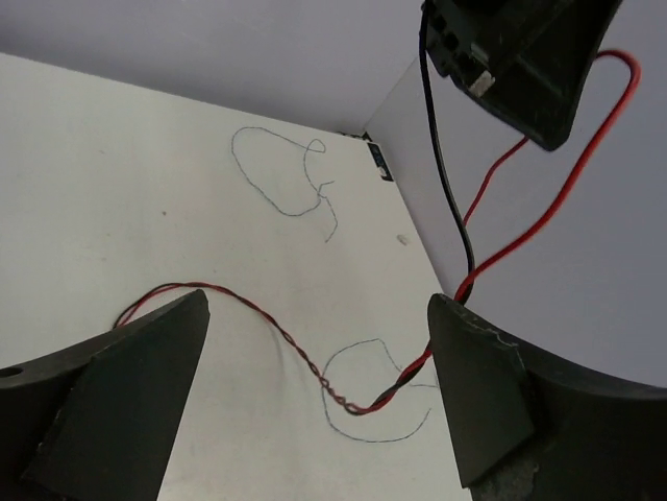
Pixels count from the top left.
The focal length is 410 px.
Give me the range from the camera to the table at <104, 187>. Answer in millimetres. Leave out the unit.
528
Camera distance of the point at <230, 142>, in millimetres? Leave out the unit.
694
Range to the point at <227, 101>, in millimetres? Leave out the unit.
789
